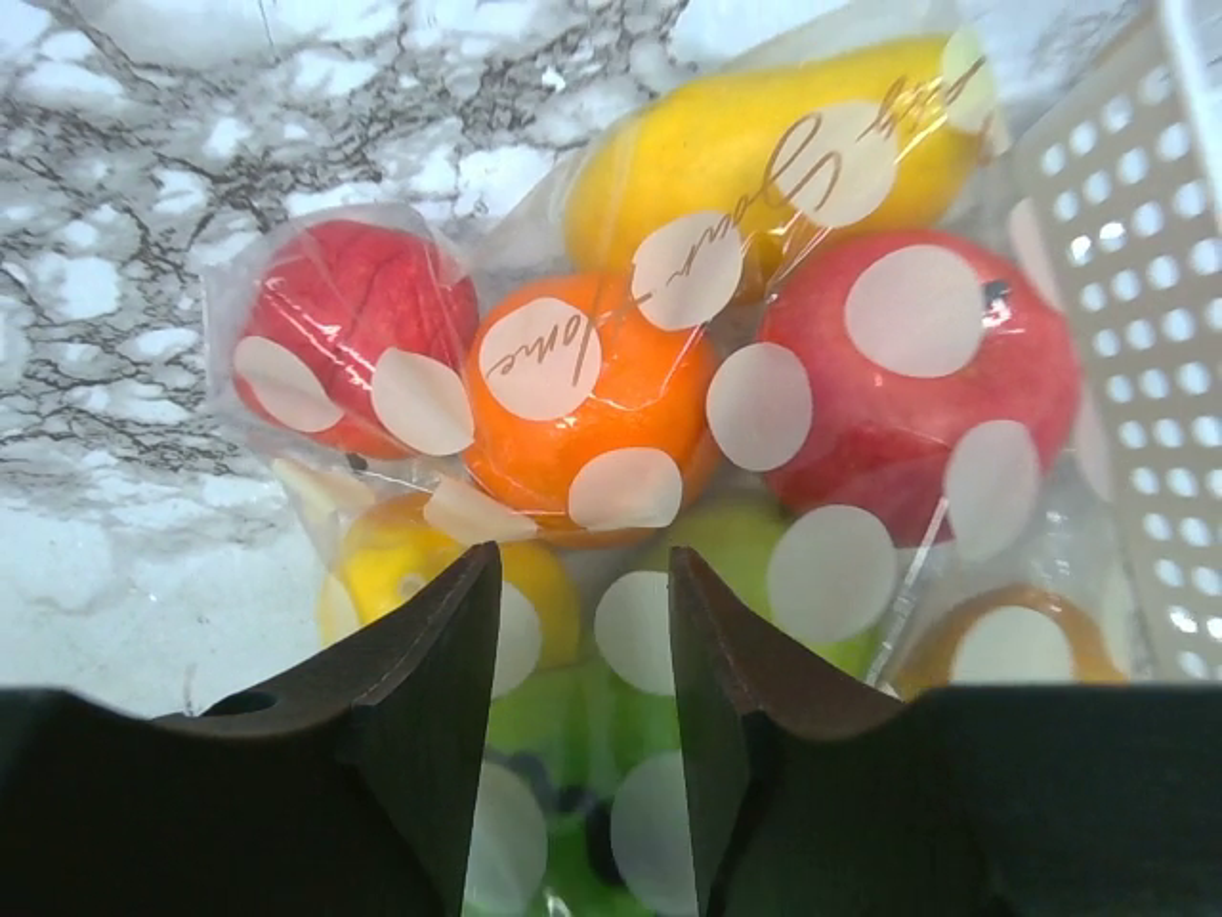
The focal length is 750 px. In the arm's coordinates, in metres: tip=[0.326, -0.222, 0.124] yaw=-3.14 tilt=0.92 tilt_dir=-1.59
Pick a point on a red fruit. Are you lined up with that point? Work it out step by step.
Red fruit: at (875, 316)
Going straight down, the gripper lands at: (584, 553)
Error right in the image ≈ 0.061 m
Error up in the image ≈ 0.051 m
Image right, in the arm's axes = (cos(yaw), sin(yaw)) = (cos(-3.14), sin(-3.14)) = (-1.000, -0.002)
Image up, in the arm's axes = (-sin(yaw), cos(yaw)) = (0.002, -1.000)
Move = error right * image right + error up * image up = 0.061 * (-1.000, -0.002) + 0.051 * (0.002, -1.000) = (-0.061, -0.051) m
Target = tip + move = (0.326, -0.222) + (-0.061, -0.051) = (0.265, -0.273) m
Length of the move = sqrt((-0.061)^2 + (-0.051)^2) = 0.080 m
Lined up (within 0.02 m)? 0.080 >= 0.02, so no
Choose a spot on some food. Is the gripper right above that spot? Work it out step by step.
Food: at (358, 329)
Going straight down, the gripper lands at: (584, 553)
Error right in the image ≈ -0.056 m
Error up in the image ≈ 0.054 m
Image right, in the arm's axes = (cos(yaw), sin(yaw)) = (cos(-3.14), sin(-3.14)) = (-1.000, -0.002)
Image up, in the arm's axes = (-sin(yaw), cos(yaw)) = (0.002, -1.000)
Move = error right * image right + error up * image up = -0.056 * (-1.000, -0.002) + 0.054 * (0.002, -1.000) = (0.056, -0.054) m
Target = tip + move = (0.326, -0.222) + (0.056, -0.054) = (0.382, -0.276) m
Length of the move = sqrt(0.056^2 + (-0.054)^2) = 0.078 m
Lined up (within 0.02 m)? 0.078 >= 0.02, so no
